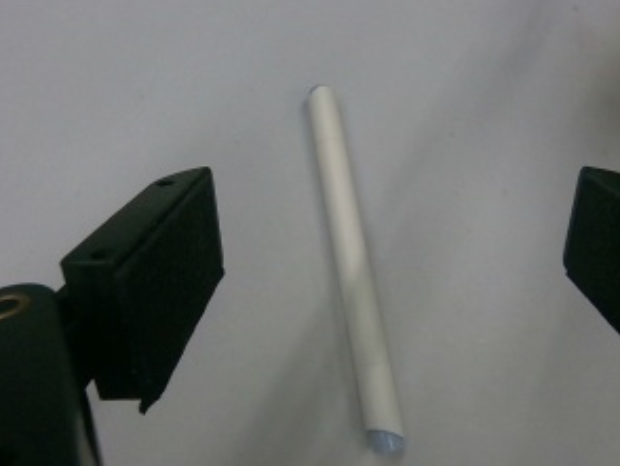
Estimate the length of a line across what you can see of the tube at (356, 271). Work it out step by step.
Real span ≈ 1.4 cm
Opposite edges: (337, 275), (371, 269)
Span in the image = sqrt((371 - 337)^2 + (275 - 269)^2) = 35 px
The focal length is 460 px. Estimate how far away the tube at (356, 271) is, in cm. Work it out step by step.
Distance = focal length * real span / span in the image = 460 * 1.4 / 35 = 18.4 cm
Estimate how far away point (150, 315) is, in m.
0.08
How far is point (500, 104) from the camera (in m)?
0.23
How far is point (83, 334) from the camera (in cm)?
7.0
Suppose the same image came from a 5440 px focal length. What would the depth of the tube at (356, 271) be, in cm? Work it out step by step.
Distance = focal length * real span / span in the image = 5440 * 1.4 / 35 = 217.6 cm
